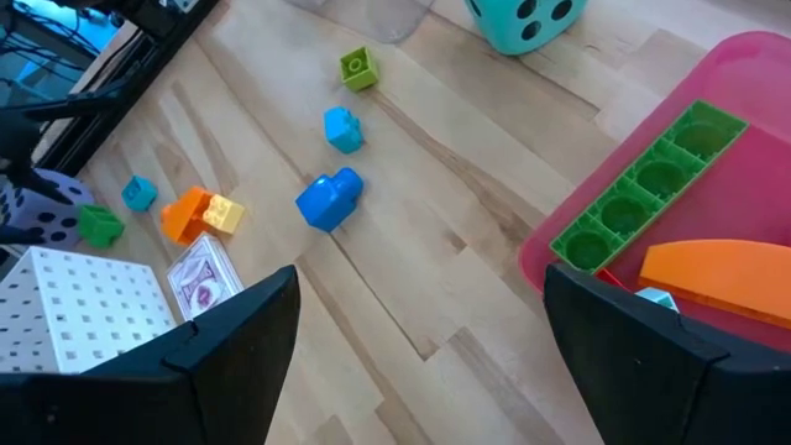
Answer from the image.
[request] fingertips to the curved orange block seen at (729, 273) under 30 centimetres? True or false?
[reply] true
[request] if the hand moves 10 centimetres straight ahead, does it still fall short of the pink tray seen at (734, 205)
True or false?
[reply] true
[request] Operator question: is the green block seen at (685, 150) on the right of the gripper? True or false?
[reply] true
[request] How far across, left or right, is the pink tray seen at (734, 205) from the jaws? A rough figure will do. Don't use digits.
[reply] right by twenty-one centimetres
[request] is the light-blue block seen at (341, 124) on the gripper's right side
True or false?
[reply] false
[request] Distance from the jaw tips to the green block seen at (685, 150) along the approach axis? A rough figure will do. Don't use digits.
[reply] fourteen centimetres
